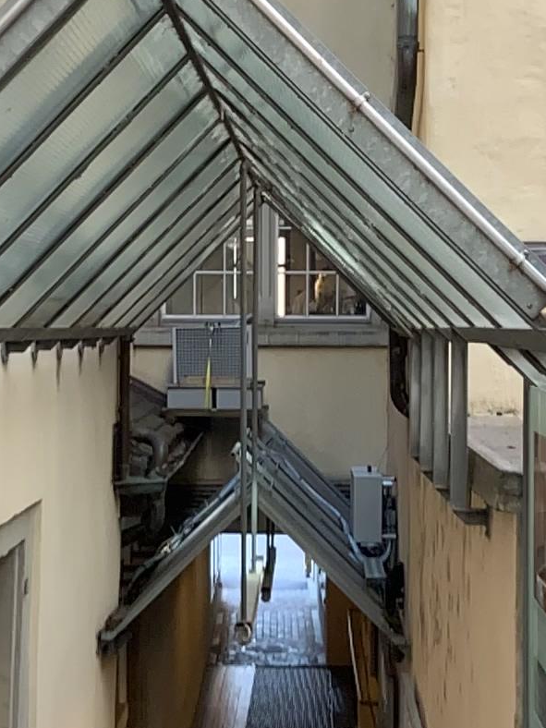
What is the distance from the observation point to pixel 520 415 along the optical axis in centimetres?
439

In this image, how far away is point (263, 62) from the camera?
2938mm

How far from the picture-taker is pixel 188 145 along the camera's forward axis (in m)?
4.40

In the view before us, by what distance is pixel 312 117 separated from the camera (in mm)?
2957

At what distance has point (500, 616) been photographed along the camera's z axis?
4.51m
